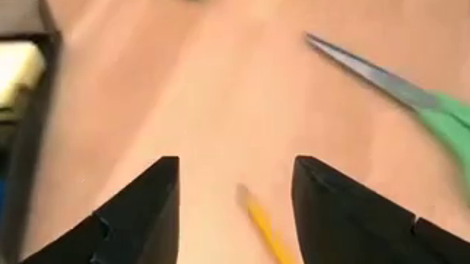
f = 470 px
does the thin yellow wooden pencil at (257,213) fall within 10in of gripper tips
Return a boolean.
True

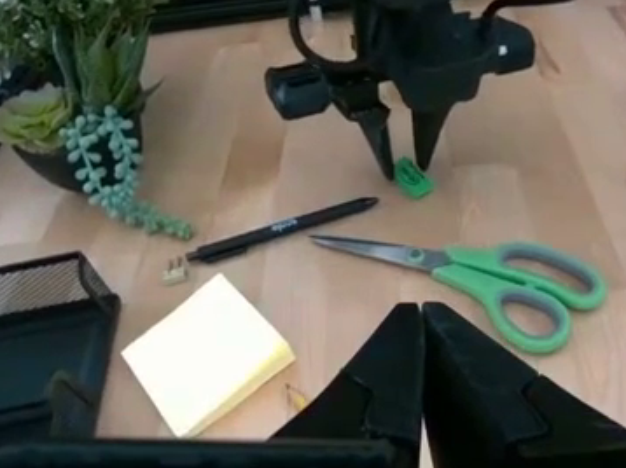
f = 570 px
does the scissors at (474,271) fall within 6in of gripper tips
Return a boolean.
False

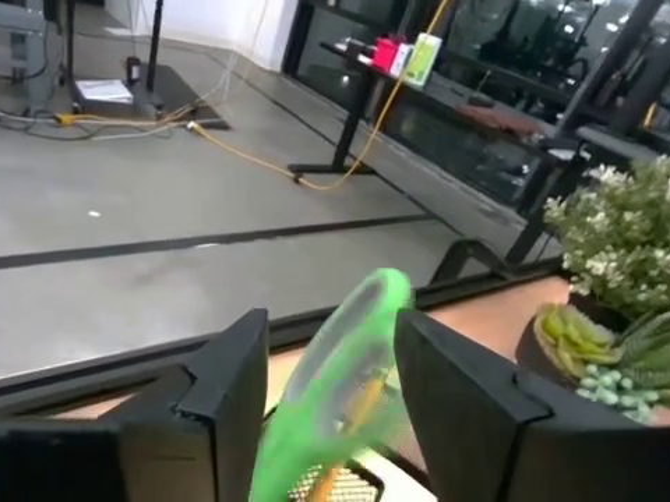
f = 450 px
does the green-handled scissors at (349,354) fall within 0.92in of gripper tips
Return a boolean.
False

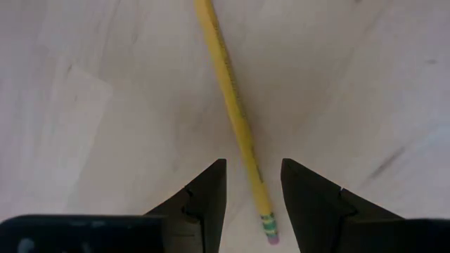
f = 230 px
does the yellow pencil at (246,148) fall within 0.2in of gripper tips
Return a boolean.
False

